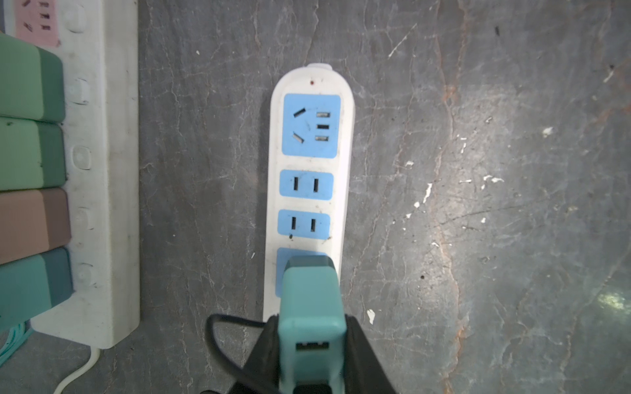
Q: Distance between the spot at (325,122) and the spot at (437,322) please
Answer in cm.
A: 16.1
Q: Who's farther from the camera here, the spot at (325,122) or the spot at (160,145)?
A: spot at (160,145)
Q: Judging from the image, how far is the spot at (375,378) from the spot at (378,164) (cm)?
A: 12.2
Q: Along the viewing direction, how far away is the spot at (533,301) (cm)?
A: 15.5
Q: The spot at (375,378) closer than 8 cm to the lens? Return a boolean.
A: True
